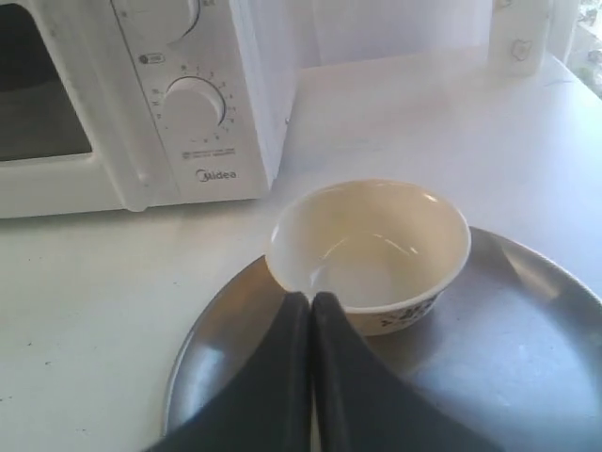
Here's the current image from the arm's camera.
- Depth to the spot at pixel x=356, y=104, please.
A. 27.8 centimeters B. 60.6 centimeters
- B. 60.6 centimeters
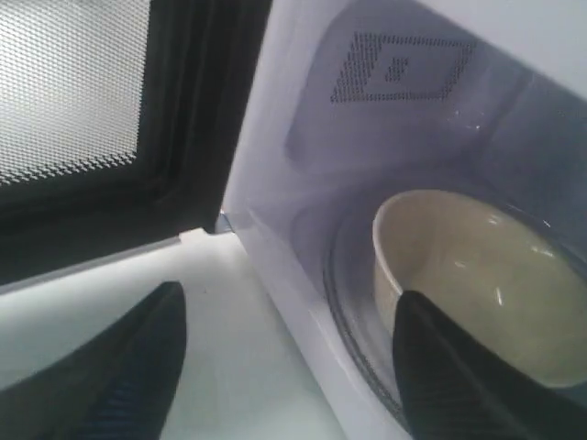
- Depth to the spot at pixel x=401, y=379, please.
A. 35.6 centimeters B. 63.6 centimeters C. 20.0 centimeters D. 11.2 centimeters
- D. 11.2 centimeters
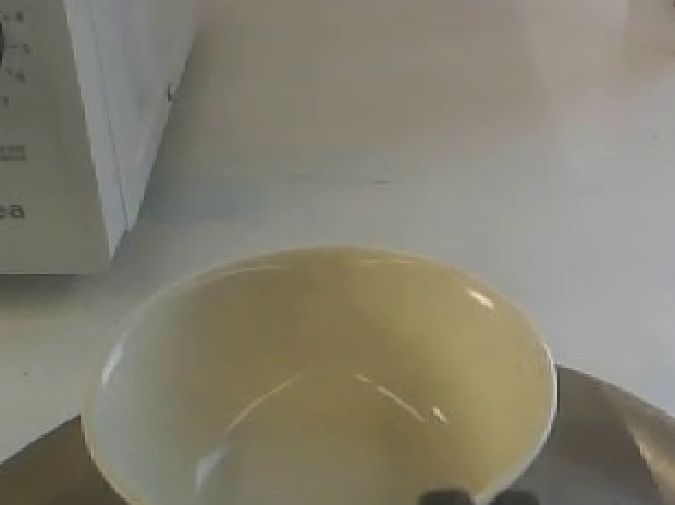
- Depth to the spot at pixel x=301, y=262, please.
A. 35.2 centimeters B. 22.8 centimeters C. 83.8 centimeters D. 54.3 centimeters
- A. 35.2 centimeters
